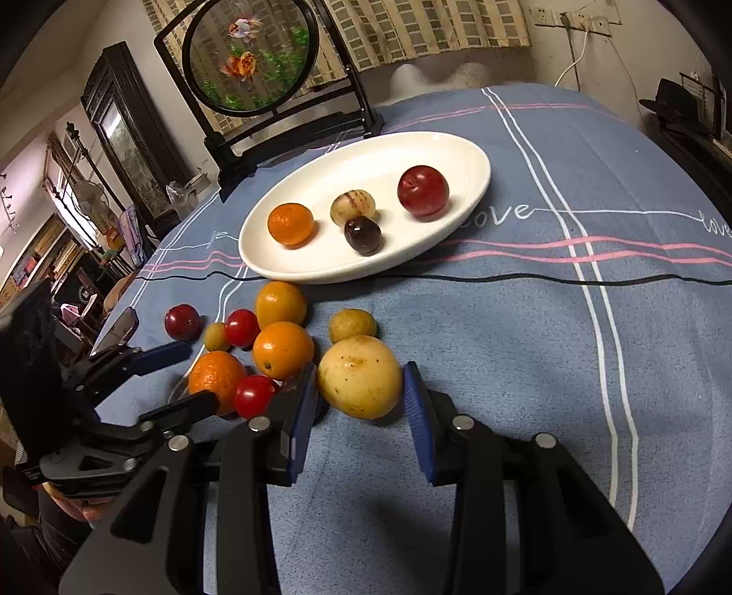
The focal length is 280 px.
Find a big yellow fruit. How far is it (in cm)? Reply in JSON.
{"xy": [359, 375], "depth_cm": 10.8}
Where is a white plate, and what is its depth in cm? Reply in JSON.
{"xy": [471, 160], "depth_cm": 23.2}
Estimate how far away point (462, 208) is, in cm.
17.1
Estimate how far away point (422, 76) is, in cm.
80.1
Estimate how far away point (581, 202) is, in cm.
16.6
